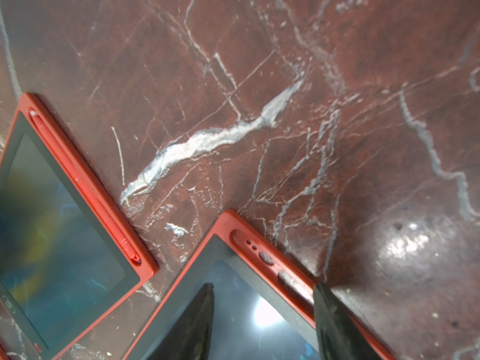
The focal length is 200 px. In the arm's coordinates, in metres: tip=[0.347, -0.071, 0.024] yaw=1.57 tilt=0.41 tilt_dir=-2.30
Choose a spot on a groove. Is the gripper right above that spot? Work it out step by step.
Groove: at (266, 258)
Where the gripper would land: (269, 280)
Offset right in the picture ≈ -0.003 m
Offset up in the picture ≈ 0.010 m
Picture right, in the arm's axes = (cos(yaw), sin(yaw)) = (cos(1.57), sin(1.57)) = (0.001, 1.000)
Picture up, in the arm's axes = (-sin(yaw), cos(yaw)) = (-1.000, 0.001)
Move = offset right · picture right + offset up · picture up = -0.003 · (0.001, 1.000) + 0.010 · (-1.000, 0.001) = (-0.010, -0.003) m
Goal = tip + move = (0.347, -0.071) + (-0.010, -0.003) = (0.337, -0.074) m
Distance to move = √((-0.010)² + (-0.003)²) = 0.010 m
Lined up (within 0.02 m)? 0.010 < 0.02, so yes
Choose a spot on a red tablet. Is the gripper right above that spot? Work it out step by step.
Red tablet: at (247, 326)
Where the gripper would land: (269, 280)
Offset right in the picture ≈ -0.014 m
Offset up in the picture ≈ -0.032 m
Picture right, in the arm's axes = (cos(yaw), sin(yaw)) = (cos(1.57), sin(1.57)) = (0.001, 1.000)
Picture up, in the arm's axes = (-sin(yaw), cos(yaw)) = (-1.000, 0.001)
Move = offset right · picture right + offset up · picture up = -0.014 · (0.001, 1.000) + (-0.032) · (-1.000, 0.001) = (0.032, -0.014) m
Goal = tip + move = (0.347, -0.071) + (0.032, -0.014) = (0.379, -0.085) m
Distance to move = √(0.032² + (-0.014)²) = 0.035 m
Lined up (within 0.02 m)? 0.035 ≥ 0.02, so no
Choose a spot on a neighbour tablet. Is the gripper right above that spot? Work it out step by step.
Neighbour tablet: at (56, 234)
Where the gripper would land: (269, 280)
Offset right in the picture ≈ -0.175 m
Offset up in the picture ≈ -0.005 m, after correcting for the viewing angle (in raw pixels, the point is above the landing spot)
Picture right, in the arm's axes = (cos(yaw), sin(yaw)) = (cos(1.57), sin(1.57)) = (0.001, 1.000)
Picture up, in the arm's axes = (-sin(yaw), cos(yaw)) = (-1.000, 0.001)
Move = offset right · picture right + offset up · picture up = -0.175 · (0.001, 1.000) + (-0.005) · (-1.000, 0.001) = (0.005, -0.175) m
Goal = tip + move = (0.347, -0.071) + (0.005, -0.175) = (0.352, -0.246) m
Distance to move = √(0.005² + (-0.175)²) = 0.175 m
Lined up (within 0.02 m)? 0.175 ≥ 0.02, so no
